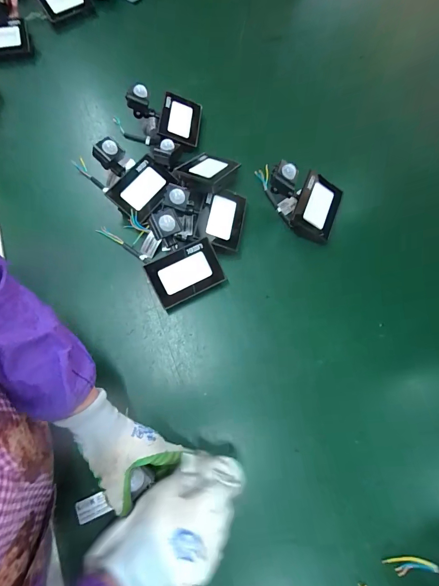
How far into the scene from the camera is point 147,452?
13.51 inches

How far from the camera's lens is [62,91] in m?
0.693

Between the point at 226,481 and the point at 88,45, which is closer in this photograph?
the point at 226,481

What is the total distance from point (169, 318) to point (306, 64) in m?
1.050

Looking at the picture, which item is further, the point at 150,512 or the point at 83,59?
the point at 83,59

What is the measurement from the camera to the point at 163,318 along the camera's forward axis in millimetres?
478

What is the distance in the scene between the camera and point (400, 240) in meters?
0.623

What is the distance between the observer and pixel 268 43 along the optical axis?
0.926 metres

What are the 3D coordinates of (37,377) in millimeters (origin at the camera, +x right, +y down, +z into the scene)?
(-181, 84, 304)

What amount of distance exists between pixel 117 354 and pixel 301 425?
41.1 centimetres

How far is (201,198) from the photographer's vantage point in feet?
1.694

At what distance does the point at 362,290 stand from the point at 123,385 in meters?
0.505

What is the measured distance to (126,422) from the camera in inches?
14.05

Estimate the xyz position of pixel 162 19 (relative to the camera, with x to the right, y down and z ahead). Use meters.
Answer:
(-0.156, -0.751, 0.840)

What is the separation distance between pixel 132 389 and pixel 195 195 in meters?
0.330

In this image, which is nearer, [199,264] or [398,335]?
[199,264]

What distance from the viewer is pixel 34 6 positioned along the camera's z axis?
0.703 metres

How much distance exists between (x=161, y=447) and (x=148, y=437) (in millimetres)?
20

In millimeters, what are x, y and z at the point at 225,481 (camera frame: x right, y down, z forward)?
(7, 208, 334)

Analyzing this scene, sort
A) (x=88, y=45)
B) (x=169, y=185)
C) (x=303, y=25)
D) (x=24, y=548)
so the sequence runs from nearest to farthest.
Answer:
(x=24, y=548), (x=169, y=185), (x=88, y=45), (x=303, y=25)

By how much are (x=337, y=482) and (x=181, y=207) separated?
1.986 ft

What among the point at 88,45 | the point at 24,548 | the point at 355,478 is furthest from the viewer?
the point at 88,45

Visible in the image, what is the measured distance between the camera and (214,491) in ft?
1.072
